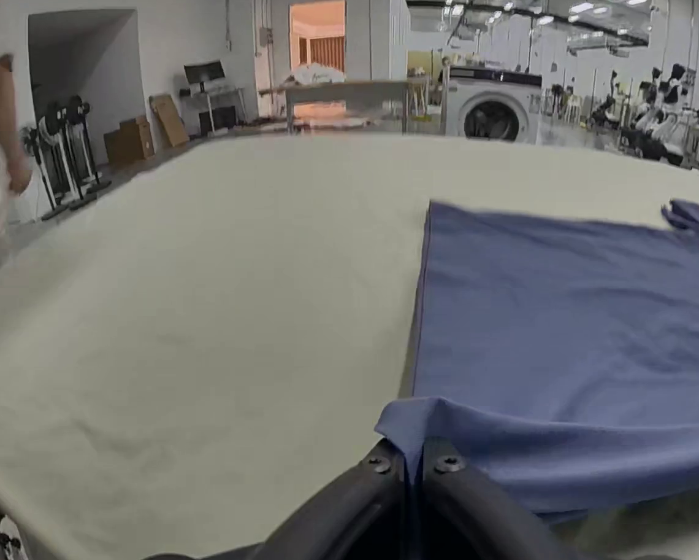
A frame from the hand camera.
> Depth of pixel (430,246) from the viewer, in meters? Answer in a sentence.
From the viewpoint of this photo, pixel (430,246) is 0.397 meters away.
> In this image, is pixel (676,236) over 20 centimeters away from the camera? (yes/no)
yes
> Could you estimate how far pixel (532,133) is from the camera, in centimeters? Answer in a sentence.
Relative to the camera, pixel (532,133) sits at a depth of 184.4 centimeters.
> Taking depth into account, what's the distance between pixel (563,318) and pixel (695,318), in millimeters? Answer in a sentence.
The distance separating pixel (563,318) and pixel (695,318) is roughly 178 millimeters.
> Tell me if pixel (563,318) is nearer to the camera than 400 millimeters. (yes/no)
yes
